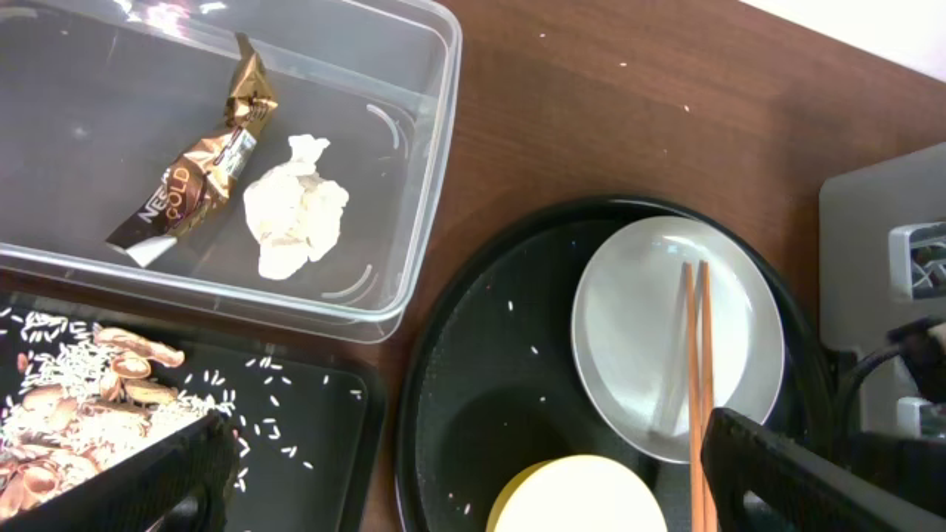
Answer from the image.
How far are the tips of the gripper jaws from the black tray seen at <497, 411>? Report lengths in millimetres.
The gap is 254 mm.
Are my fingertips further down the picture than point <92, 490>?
No.
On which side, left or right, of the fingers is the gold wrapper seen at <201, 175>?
Should be left.
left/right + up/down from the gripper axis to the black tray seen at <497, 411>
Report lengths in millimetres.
Go 17 mm right and 169 mm down.
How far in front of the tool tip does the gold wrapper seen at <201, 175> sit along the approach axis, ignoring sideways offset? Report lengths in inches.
Around 9 in to go.
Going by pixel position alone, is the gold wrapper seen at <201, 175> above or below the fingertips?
In the image, the gold wrapper seen at <201, 175> is above the fingertips.
